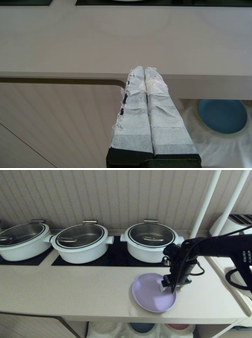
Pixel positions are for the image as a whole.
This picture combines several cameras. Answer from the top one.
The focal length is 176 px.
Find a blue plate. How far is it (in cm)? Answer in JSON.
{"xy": [222, 116], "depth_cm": 71.8}
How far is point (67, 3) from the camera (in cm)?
51.7
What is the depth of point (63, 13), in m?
0.481
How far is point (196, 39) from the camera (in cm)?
40.2
